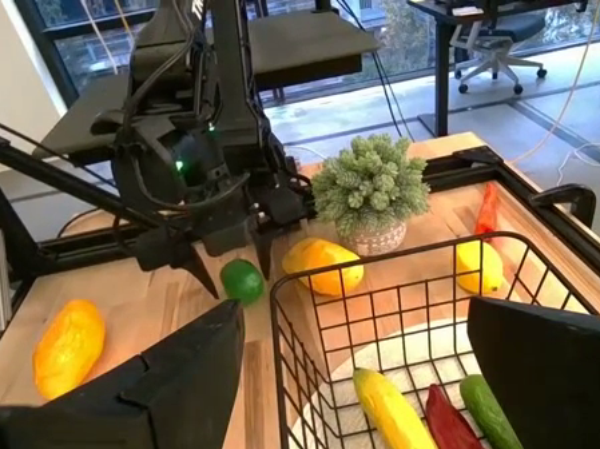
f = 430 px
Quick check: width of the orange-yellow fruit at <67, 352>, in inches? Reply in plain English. Probably around 2.4 in.
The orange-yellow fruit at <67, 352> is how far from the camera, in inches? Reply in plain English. That's 17.6 in.
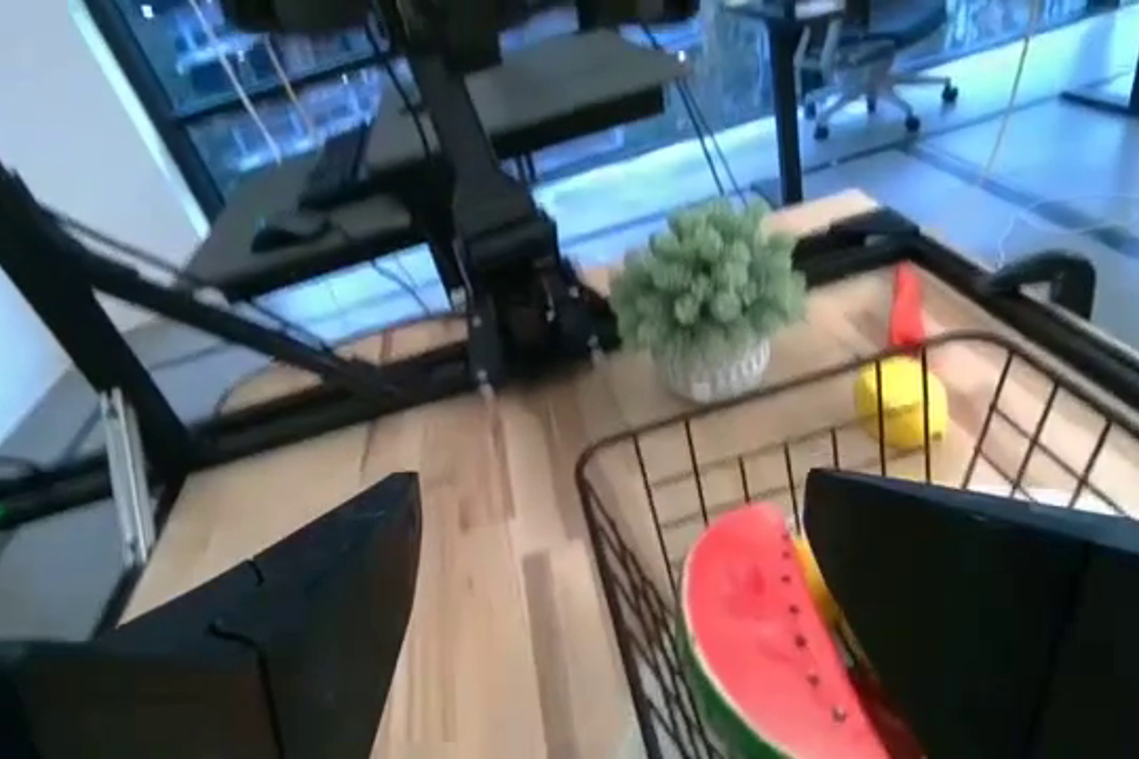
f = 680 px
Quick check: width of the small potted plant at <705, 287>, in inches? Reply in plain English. Probably around 5.1 in.
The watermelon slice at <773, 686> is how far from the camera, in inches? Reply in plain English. That's 11.0 in.
